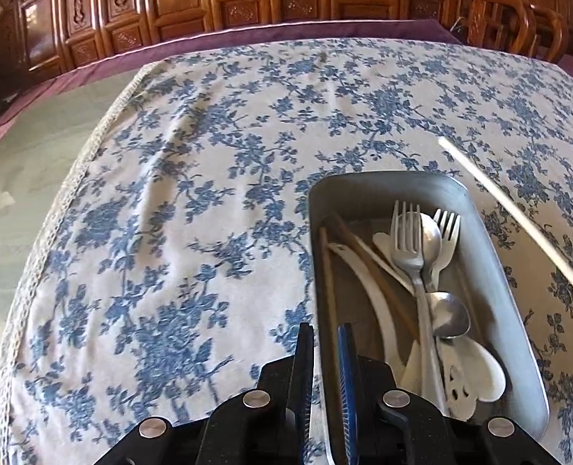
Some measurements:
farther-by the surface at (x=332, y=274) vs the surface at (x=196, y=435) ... 179 millimeters
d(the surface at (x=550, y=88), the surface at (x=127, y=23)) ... 1434 millimeters
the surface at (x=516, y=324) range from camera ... 160 millimeters
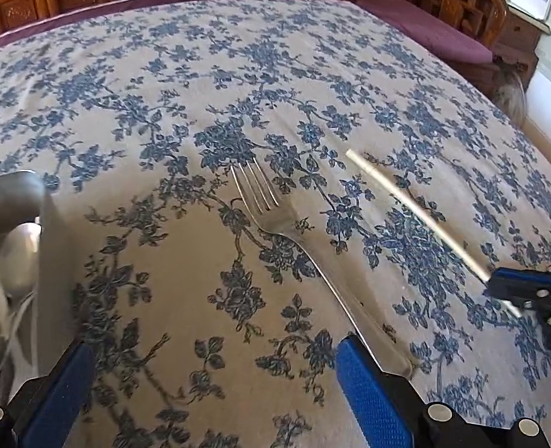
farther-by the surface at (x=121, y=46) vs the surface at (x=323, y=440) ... 256 millimeters
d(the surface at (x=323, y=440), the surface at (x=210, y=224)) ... 152 millimeters
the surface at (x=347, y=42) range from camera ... 481 millimeters
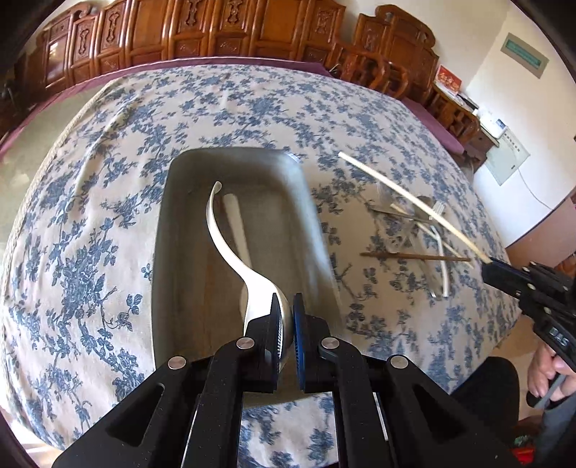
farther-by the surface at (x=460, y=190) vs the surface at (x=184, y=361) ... 332 millimeters
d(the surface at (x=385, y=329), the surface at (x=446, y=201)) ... 312 millimeters
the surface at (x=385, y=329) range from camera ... 197 millimeters
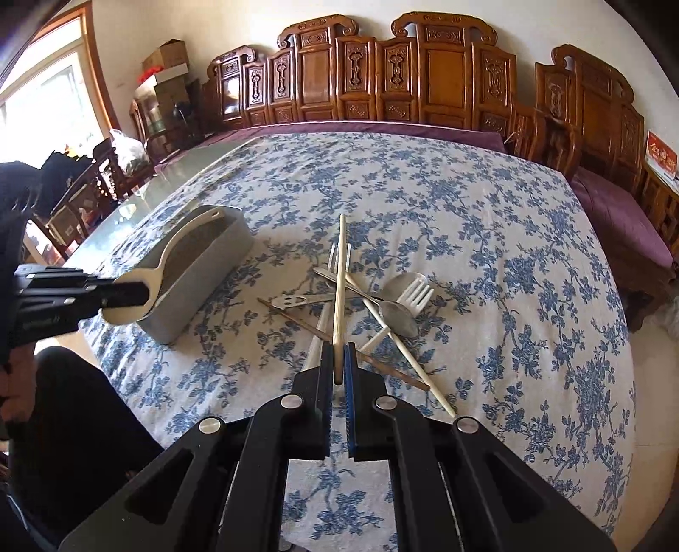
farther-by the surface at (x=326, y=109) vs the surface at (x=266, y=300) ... 926 millimeters
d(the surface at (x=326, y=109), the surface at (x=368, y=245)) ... 1293 millimeters
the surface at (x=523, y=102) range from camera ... 743 millimeters
